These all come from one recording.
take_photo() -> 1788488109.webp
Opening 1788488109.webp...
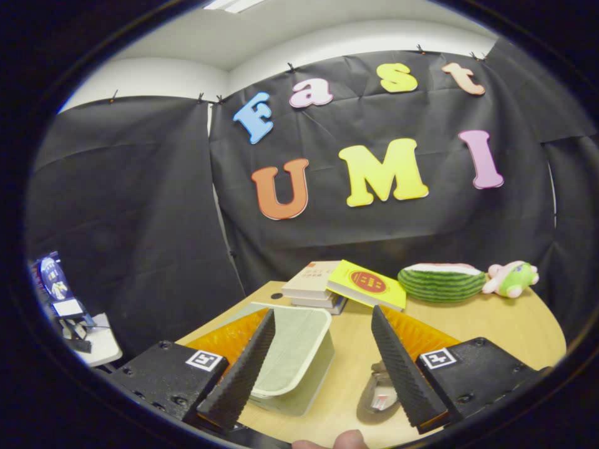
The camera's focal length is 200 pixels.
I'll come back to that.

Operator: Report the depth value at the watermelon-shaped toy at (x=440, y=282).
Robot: 0.449m
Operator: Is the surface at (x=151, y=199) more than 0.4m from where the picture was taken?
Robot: yep
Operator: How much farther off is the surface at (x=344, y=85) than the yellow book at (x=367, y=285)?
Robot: 0.135m
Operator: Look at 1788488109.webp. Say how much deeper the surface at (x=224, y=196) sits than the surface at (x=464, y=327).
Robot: 0.752m
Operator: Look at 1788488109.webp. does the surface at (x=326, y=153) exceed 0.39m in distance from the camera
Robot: yep
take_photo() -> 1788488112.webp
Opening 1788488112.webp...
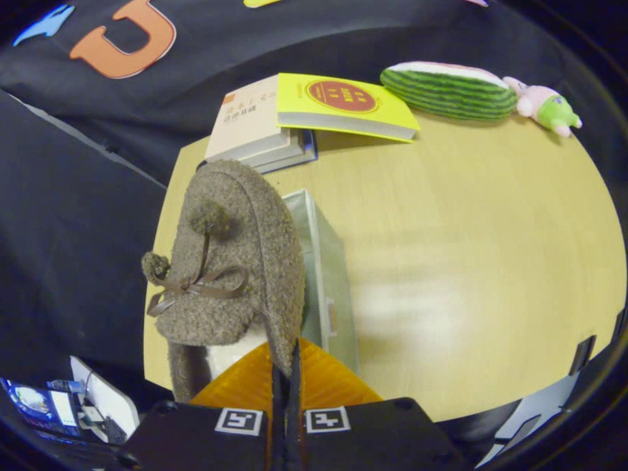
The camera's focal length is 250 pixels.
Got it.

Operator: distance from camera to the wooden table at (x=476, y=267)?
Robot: 0.303m
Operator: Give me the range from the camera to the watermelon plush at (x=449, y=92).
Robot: 0.330m
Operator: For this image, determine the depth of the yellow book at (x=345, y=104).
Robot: 0.386m
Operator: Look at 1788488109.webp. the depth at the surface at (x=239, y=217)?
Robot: 1.067m
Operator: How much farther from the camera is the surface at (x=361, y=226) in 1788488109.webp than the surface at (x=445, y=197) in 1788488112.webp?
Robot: 0.455m
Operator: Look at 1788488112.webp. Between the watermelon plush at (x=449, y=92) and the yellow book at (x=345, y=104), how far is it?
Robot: 0.212m
